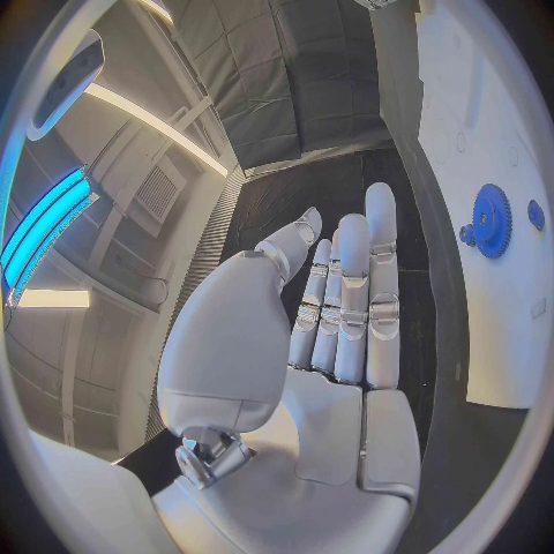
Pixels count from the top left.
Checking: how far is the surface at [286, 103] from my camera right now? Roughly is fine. Roughly 0.85 m
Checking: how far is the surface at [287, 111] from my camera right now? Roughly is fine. Roughly 0.90 m
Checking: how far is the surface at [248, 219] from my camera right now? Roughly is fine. Roughly 1.17 m
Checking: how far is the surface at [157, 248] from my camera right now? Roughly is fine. Roughly 1.52 m
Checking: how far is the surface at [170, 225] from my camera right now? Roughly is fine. Roughly 1.61 m
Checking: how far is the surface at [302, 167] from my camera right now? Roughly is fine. Roughly 1.14 m
